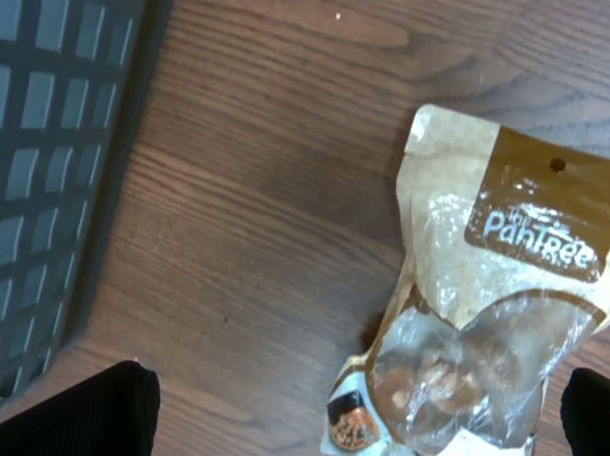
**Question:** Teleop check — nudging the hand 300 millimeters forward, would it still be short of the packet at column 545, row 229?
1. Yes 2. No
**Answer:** 2. No

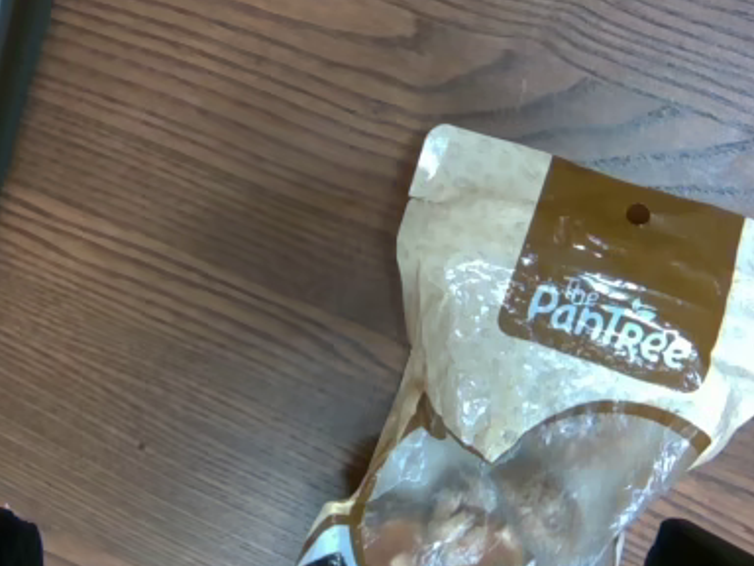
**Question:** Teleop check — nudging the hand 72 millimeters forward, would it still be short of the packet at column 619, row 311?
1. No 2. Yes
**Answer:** 2. Yes

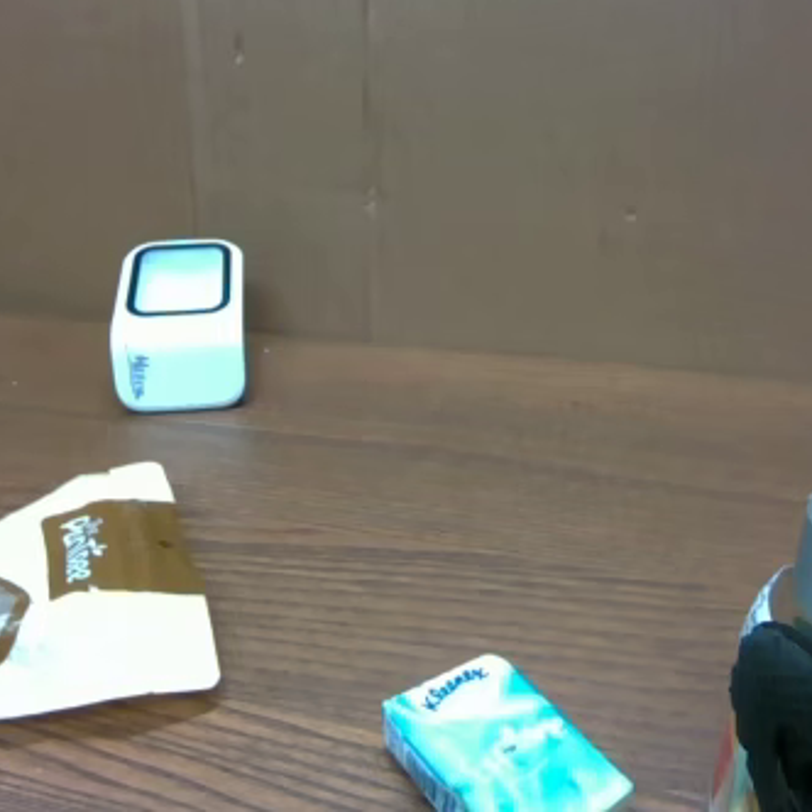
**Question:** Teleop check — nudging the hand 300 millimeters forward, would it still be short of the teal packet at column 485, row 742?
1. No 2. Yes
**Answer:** 1. No

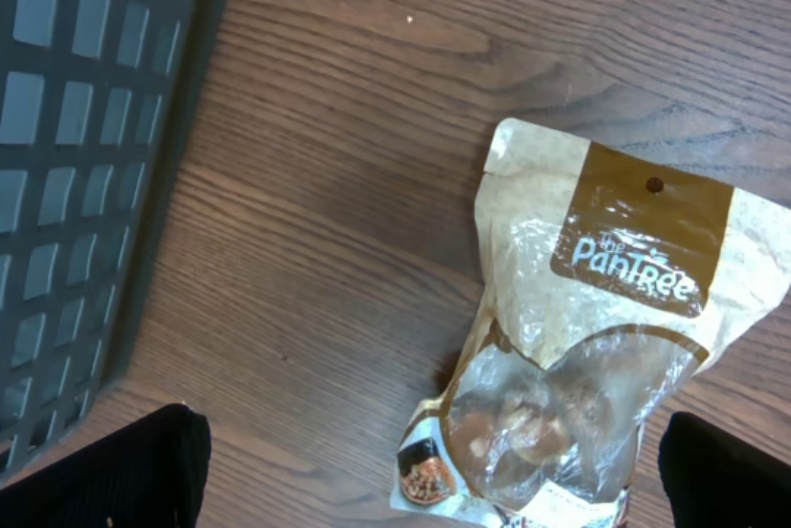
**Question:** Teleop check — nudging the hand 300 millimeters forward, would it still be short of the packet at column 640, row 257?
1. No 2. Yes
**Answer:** 1. No

